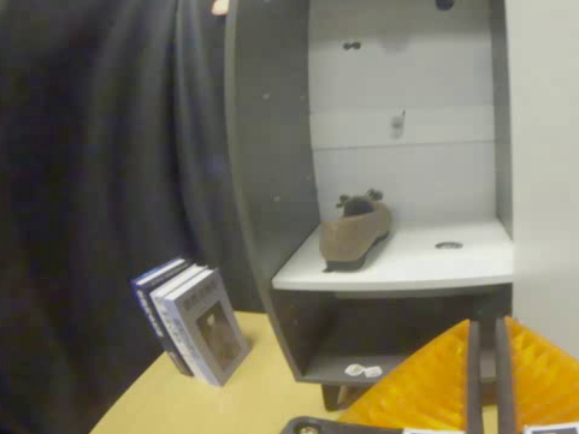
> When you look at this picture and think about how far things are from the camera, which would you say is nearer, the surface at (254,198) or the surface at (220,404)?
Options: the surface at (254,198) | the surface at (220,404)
the surface at (254,198)
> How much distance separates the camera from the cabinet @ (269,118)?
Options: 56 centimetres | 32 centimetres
56 centimetres
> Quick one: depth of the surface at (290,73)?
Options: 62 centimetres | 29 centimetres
62 centimetres
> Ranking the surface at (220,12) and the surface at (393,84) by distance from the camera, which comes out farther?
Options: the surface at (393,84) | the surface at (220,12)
the surface at (220,12)
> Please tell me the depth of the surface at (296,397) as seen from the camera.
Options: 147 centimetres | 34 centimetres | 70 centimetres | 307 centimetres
70 centimetres
